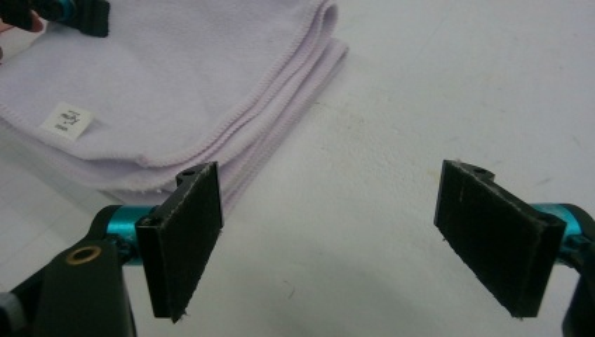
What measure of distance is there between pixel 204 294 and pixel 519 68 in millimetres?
257

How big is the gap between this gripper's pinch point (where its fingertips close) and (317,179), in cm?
6.0

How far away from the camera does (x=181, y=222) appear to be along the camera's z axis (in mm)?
75

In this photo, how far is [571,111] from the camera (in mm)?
189

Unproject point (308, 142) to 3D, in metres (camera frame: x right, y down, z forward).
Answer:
(0.007, -0.016, 0.192)

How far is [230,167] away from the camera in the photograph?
0.586 ft

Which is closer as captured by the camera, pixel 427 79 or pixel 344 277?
pixel 344 277

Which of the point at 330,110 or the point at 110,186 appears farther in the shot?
the point at 330,110

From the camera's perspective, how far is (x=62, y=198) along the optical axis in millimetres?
181

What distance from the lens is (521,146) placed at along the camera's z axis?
17.5cm

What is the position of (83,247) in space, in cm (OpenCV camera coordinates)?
(-4.5, 1.7, 6.4)

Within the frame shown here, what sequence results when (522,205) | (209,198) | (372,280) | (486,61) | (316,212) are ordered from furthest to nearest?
(486,61) → (316,212) → (372,280) → (209,198) → (522,205)

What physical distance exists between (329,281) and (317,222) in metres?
0.030

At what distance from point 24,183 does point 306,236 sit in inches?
7.26

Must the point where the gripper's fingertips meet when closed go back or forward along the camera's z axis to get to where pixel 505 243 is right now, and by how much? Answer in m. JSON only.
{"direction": "back", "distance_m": 0.042}

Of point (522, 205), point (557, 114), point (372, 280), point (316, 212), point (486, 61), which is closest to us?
point (522, 205)

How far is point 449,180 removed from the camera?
0.306 ft

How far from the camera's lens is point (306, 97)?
215mm

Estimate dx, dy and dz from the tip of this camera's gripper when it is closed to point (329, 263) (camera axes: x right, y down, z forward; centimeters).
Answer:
(0.6, 3.7, 2.8)

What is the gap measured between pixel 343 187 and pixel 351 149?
2.9 cm

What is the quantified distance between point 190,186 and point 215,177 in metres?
0.016

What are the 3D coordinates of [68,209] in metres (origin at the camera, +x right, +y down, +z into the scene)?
(-0.132, 0.024, 0.175)

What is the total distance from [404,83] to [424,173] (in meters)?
0.084

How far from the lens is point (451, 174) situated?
9.3 cm

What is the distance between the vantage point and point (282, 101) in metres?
0.198

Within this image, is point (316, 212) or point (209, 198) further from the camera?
point (316, 212)

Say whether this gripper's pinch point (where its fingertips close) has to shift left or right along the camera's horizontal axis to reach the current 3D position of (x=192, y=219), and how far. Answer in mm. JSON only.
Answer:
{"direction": "left", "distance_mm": 37}
